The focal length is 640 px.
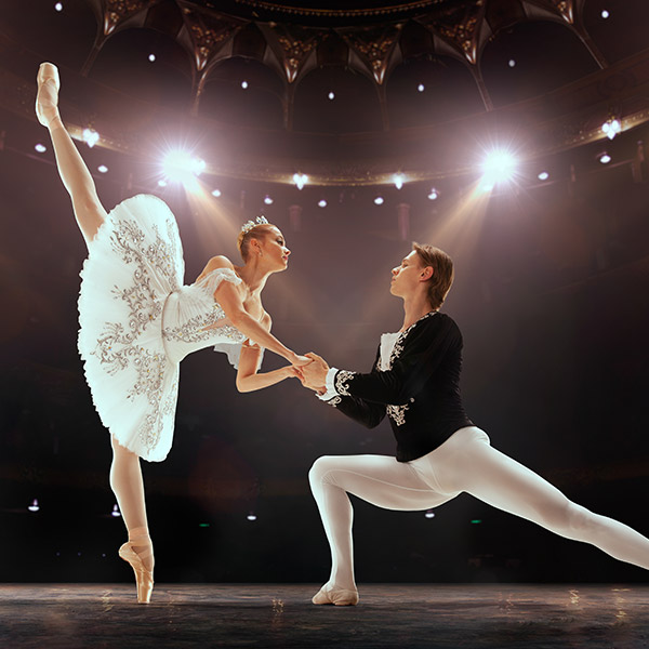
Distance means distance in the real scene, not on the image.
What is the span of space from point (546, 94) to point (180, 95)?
4798mm

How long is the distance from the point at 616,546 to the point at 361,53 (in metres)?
7.66

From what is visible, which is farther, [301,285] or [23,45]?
[301,285]

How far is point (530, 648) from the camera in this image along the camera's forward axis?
147cm

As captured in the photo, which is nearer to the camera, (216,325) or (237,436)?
(216,325)

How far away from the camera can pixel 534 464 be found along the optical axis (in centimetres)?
742

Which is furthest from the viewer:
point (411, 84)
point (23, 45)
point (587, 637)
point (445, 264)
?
point (411, 84)

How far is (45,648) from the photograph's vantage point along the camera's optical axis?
143 cm

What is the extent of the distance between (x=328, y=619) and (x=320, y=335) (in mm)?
6749

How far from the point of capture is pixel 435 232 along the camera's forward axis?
8.91 meters

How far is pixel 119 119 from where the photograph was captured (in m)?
8.02

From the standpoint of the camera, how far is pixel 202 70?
8367mm

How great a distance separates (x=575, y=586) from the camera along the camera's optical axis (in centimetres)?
508

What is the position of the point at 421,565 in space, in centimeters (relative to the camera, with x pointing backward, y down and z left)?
(-719, 272, -110)

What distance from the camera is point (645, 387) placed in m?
7.25

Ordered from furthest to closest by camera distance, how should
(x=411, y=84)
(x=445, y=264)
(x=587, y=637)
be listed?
(x=411, y=84)
(x=445, y=264)
(x=587, y=637)

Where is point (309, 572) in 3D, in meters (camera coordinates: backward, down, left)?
(-7.20, 2.81, 0.17)

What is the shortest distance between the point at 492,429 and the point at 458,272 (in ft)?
7.60

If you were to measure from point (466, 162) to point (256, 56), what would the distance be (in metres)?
3.11

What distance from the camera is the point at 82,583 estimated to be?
5914 mm

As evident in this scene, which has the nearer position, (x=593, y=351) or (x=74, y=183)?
(x=74, y=183)

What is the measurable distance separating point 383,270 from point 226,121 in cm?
300

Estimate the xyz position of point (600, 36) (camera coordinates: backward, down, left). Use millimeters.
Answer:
(-7648, -3470, -3327)
